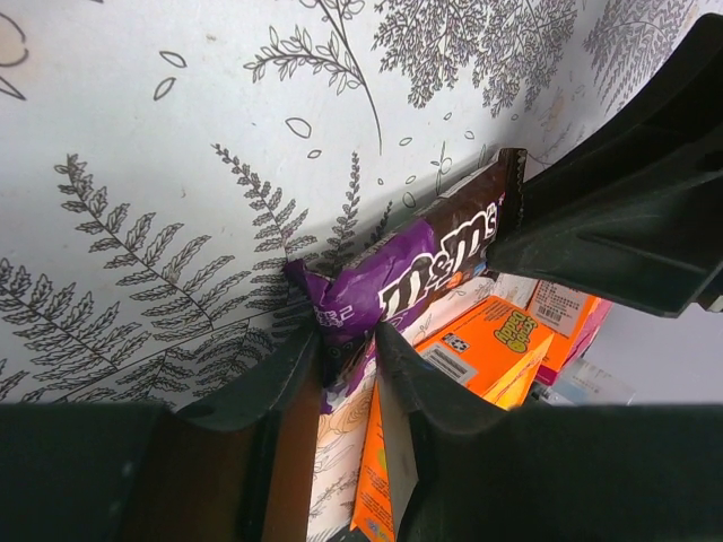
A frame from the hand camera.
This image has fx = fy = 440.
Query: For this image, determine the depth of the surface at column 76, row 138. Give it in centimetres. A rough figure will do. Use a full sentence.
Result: The surface at column 76, row 138 sits 7 cm from the camera.
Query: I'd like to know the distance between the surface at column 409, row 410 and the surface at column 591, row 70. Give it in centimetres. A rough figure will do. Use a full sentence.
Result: The direct distance between the surface at column 409, row 410 and the surface at column 591, row 70 works out to 22 cm.
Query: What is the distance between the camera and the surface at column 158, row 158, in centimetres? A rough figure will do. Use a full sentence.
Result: Looking through the camera, the surface at column 158, row 158 is about 9 cm away.
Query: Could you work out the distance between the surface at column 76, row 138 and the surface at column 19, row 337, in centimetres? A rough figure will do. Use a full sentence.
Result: The distance separating the surface at column 76, row 138 and the surface at column 19, row 337 is roughly 4 cm.
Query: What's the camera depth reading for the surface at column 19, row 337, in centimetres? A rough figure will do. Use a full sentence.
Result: The distance from the camera to the surface at column 19, row 337 is 8 cm.
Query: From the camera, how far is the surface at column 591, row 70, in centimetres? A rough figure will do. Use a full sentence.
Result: In camera coordinates, the surface at column 591, row 70 has a depth of 22 cm.
